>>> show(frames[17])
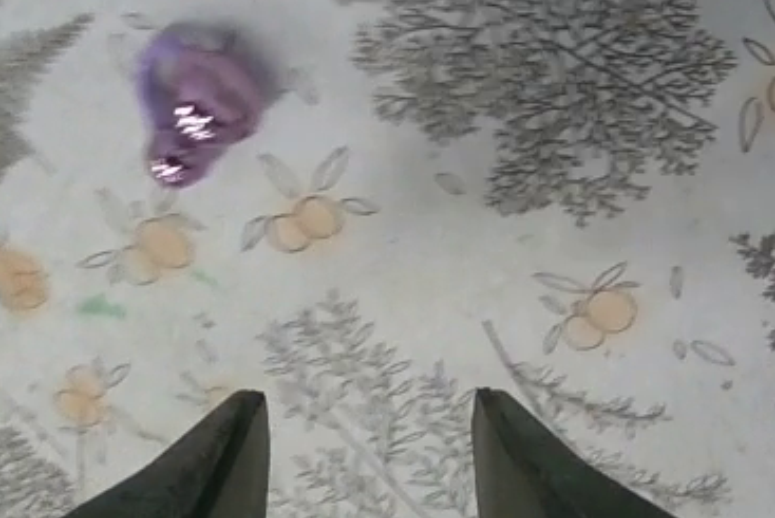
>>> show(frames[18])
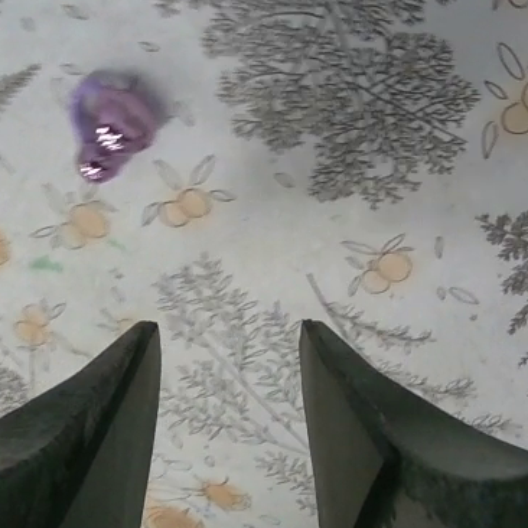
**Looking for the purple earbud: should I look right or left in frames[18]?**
left

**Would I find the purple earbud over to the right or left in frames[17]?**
left

